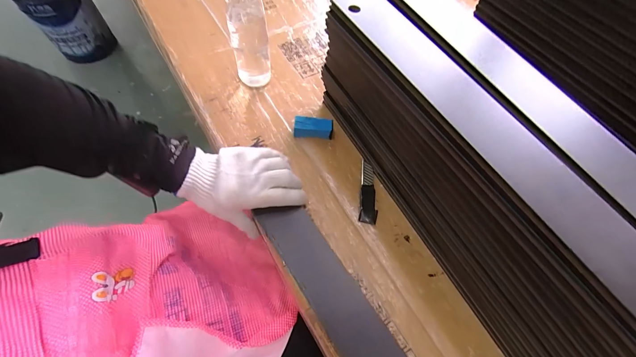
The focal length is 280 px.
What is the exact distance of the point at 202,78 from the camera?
0.497m

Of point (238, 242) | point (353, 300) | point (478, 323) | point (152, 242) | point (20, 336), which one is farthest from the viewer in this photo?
point (353, 300)

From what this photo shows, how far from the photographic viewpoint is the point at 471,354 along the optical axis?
13.35 inches

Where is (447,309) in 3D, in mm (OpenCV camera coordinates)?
(167, 168, 362)

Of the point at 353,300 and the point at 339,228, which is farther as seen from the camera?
the point at 353,300

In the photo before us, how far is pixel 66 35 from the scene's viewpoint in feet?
3.817

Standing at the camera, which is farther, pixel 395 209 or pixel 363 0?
pixel 363 0

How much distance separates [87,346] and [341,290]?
0.527 meters

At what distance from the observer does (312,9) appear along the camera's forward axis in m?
0.610

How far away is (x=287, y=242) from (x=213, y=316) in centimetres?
36.5

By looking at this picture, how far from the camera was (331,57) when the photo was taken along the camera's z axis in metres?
0.416

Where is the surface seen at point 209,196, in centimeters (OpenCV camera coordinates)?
(-13.4, 2.2, 34.7)

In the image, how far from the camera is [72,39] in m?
1.193

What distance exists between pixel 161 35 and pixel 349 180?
446 millimetres

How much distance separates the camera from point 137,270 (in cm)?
37.2

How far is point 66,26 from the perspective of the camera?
44.27 inches

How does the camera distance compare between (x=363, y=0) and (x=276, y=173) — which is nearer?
(x=276, y=173)

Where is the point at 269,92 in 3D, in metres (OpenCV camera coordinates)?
(-0.086, -0.153, 0.499)

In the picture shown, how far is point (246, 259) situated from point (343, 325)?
0.341 meters

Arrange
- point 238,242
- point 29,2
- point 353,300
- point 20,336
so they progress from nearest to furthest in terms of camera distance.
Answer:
point 20,336
point 238,242
point 353,300
point 29,2

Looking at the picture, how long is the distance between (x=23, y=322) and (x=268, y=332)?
24.7 cm

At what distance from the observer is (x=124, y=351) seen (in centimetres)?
34.0

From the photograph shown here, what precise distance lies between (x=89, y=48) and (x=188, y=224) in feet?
4.180
